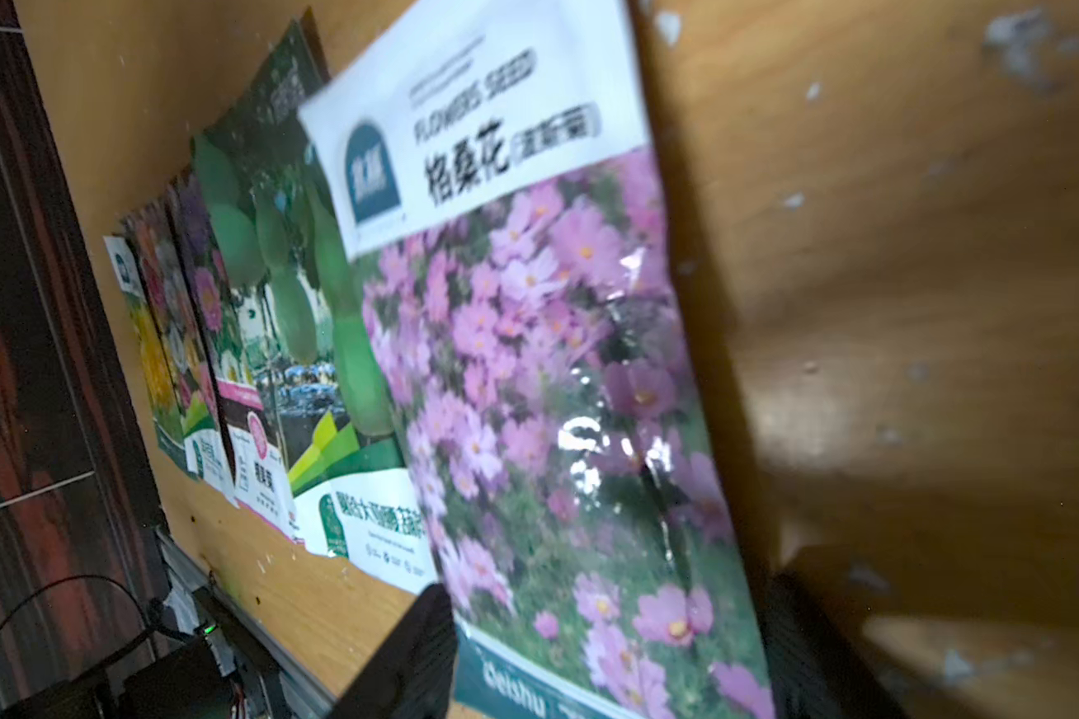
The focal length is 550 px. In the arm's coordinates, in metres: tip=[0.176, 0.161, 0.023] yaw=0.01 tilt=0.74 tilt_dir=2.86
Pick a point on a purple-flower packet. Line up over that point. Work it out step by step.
Purple-flower packet: pixel (548, 336)
Going straight down, the gripper lands at: (640, 571)
Gap right in the picture ≈ -0.023 m
Gap up in the picture ≈ 0.039 m
Picture right, in the arm's axes = (cos(yaw), sin(yaw)) = (cos(0.01), sin(0.01)) = (1.000, 0.010)
Picture up, in the arm's axes = (-sin(yaw), cos(yaw)) = (-0.010, 1.000)
Move = gap right * picture right + gap up * picture up = -0.023 * (1.000, 0.010) + 0.039 * (-0.010, 1.000) = (-0.023, 0.039) m
New position = tip + move = (0.176, 0.161) + (-0.023, 0.039) = (0.153, 0.200) m
Distance to move = sqrt((-0.023)^2 + 0.039^2) = 0.045 m
Already lined up (within 0.02 m)? 0.045 >= 0.02, so no
